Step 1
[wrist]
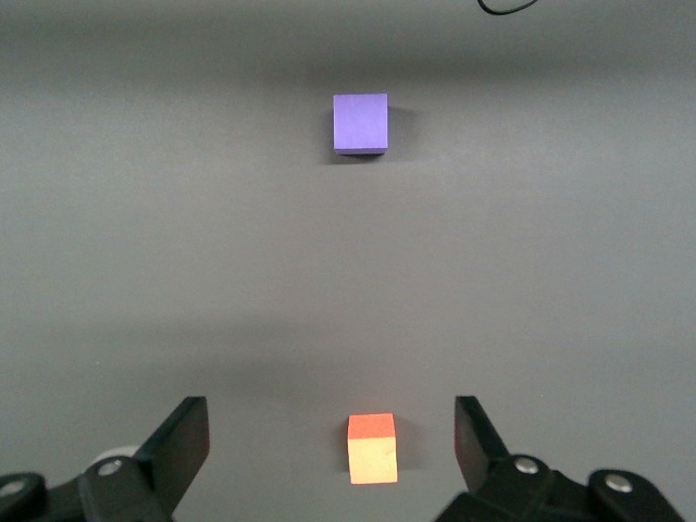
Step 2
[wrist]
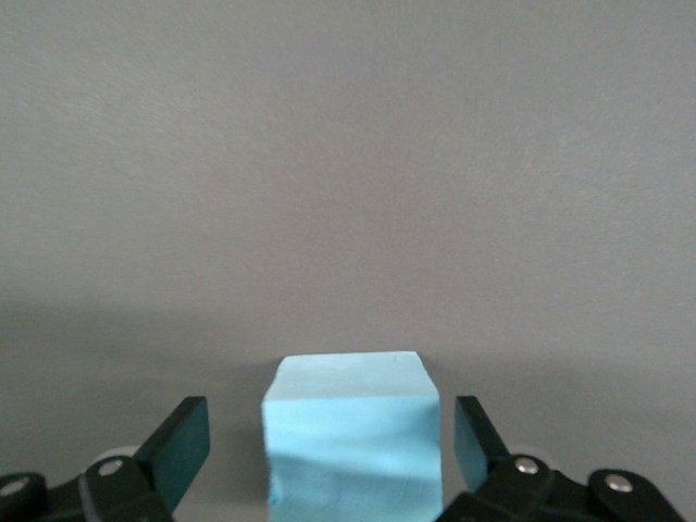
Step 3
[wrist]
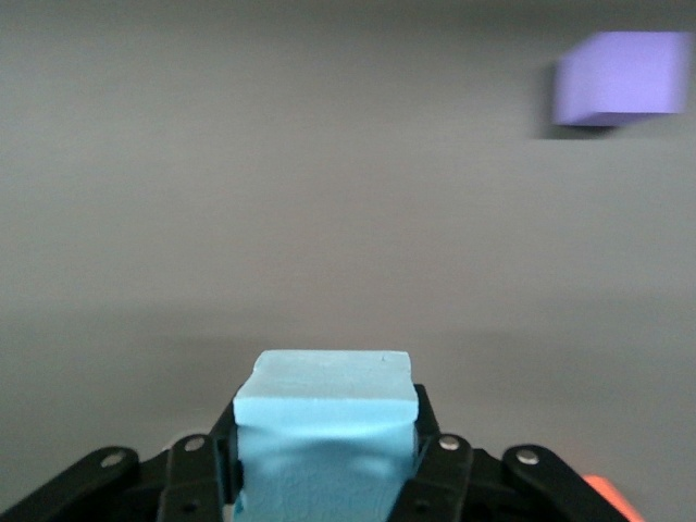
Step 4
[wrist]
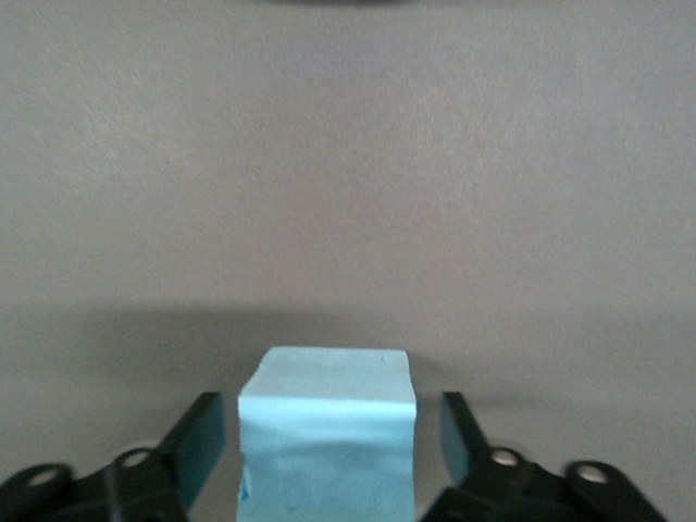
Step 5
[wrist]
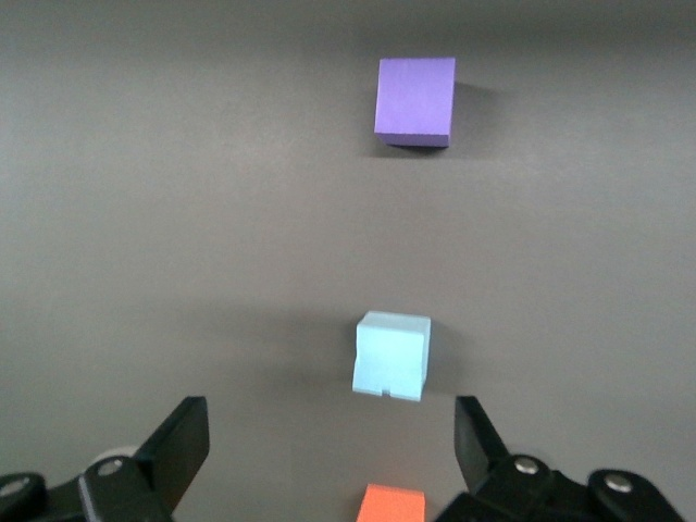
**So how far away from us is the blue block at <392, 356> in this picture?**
36.4 cm

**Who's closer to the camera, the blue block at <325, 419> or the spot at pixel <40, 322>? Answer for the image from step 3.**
the blue block at <325, 419>

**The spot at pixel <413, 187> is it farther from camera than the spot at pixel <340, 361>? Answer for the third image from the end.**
yes

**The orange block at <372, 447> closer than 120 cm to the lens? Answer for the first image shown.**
yes

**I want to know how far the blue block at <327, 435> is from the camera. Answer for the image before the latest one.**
13.5 cm

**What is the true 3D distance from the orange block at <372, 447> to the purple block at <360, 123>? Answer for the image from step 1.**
39.2 cm

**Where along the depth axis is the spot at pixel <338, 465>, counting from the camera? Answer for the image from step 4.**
13.7 cm

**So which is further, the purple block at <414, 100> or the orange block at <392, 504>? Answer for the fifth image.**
the orange block

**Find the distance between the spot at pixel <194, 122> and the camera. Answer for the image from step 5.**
45.2 cm

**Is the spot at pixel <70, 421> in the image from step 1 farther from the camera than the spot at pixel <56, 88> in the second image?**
yes

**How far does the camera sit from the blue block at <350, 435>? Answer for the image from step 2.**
14.9 cm

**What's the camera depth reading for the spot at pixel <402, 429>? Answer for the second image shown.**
14.9 cm

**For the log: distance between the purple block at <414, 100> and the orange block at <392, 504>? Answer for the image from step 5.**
38.1 cm

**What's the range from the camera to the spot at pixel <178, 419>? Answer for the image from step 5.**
13.1 cm

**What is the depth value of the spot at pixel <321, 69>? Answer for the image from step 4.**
18.5 cm

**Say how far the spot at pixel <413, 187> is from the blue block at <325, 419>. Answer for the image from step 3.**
28.7 cm

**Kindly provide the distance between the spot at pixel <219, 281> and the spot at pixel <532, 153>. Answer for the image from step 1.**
43.7 cm

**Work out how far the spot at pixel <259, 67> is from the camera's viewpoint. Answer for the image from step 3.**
37.3 cm

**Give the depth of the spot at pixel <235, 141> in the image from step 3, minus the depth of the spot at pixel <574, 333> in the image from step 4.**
18.8 cm

